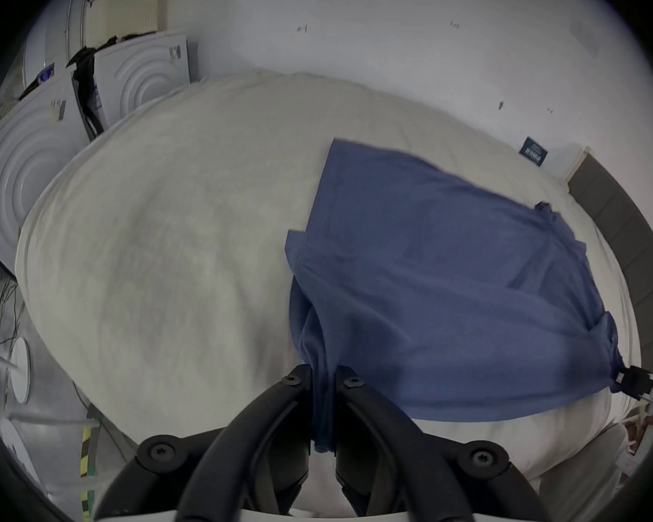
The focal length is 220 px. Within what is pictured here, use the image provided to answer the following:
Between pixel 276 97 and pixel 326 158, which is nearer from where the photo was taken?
pixel 326 158

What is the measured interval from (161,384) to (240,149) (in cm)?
29.3

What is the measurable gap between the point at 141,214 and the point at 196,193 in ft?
0.237

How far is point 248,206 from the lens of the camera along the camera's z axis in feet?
0.669

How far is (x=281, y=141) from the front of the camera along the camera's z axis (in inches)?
11.35

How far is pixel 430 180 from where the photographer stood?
0.891 feet

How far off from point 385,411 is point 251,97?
2.100 ft

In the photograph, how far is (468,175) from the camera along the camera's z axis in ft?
1.071

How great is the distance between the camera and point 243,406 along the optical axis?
10.8 centimetres

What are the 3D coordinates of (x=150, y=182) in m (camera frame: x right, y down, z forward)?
(-0.234, -0.108, 0.216)

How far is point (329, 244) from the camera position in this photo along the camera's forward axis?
0.189m

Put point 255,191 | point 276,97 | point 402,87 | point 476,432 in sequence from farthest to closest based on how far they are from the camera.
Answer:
point 402,87
point 276,97
point 255,191
point 476,432

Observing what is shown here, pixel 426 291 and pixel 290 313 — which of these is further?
pixel 426 291

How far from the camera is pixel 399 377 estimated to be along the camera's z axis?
137mm

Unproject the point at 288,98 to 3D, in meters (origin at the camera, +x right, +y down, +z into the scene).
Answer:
(-0.093, -0.406, 0.439)

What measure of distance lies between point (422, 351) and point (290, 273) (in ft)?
0.394

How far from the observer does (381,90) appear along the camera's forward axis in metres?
0.793

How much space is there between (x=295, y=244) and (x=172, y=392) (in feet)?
0.493

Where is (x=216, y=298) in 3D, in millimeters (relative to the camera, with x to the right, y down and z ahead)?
(-82, 27, 147)

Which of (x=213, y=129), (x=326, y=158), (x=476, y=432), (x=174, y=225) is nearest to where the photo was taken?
(x=476, y=432)

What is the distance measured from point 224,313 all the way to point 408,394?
14.6 centimetres

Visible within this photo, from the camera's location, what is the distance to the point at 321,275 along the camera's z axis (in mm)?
166

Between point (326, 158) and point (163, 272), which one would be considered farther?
point (326, 158)
